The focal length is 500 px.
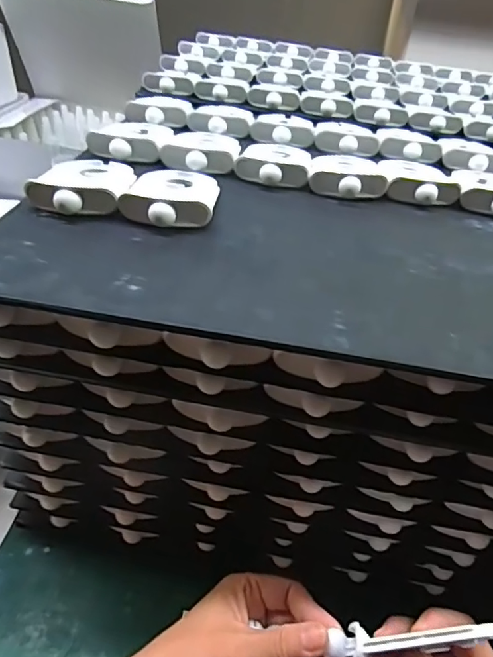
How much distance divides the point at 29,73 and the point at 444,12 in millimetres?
961

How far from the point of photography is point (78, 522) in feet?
1.373

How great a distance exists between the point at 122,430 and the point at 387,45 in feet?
4.663

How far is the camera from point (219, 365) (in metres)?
0.256

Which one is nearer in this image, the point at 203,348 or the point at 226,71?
the point at 203,348

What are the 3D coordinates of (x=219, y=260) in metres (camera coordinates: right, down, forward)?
(-0.016, -0.040, 0.297)

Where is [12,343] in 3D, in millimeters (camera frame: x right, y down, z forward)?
(-132, 9, 289)

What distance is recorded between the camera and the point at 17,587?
378 mm

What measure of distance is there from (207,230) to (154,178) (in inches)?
2.56

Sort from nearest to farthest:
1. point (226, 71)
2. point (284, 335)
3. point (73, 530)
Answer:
point (284, 335) < point (73, 530) < point (226, 71)

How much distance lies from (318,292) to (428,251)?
0.099m

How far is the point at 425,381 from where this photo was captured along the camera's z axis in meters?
0.256

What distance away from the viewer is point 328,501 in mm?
351

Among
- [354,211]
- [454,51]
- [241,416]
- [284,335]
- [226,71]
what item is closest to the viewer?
[284,335]

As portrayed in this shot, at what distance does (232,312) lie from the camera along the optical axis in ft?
0.844

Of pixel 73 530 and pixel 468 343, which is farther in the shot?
pixel 73 530

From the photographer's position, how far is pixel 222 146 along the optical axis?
1.409 feet

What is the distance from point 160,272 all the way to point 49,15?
748mm

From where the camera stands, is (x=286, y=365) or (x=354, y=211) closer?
(x=286, y=365)

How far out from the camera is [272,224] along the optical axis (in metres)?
0.335

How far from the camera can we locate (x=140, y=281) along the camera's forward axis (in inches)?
10.77

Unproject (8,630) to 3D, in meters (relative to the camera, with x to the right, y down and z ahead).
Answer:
(-0.164, 0.210, 0.353)

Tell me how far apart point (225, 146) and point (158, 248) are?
0.171 meters
